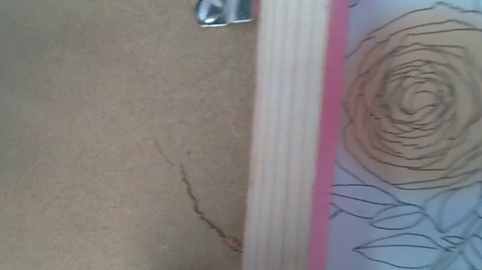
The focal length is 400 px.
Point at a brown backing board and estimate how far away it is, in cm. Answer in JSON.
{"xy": [0, 162], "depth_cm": 14.0}
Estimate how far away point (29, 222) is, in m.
0.136
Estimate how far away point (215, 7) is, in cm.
9.4
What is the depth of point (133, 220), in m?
0.115
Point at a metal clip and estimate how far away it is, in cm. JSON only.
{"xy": [226, 7], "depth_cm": 9.3}
